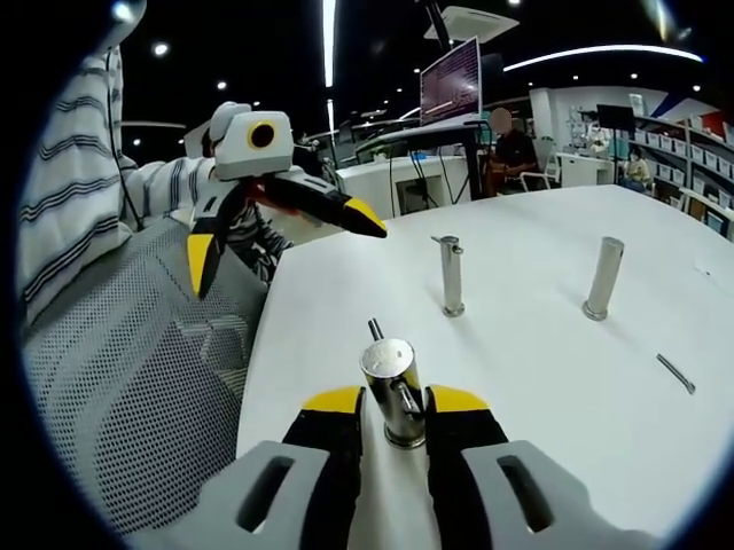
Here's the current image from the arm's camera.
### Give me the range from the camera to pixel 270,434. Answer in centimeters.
Approx. 11.8 centimeters

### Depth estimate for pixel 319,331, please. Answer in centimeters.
Approx. 20.4 centimeters

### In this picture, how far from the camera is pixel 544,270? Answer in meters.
Approx. 0.214 meters

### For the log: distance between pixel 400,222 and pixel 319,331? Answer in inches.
Approx. 11.0 inches

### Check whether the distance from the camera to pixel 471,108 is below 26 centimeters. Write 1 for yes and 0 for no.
0

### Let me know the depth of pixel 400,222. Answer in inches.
Approx. 16.7 inches

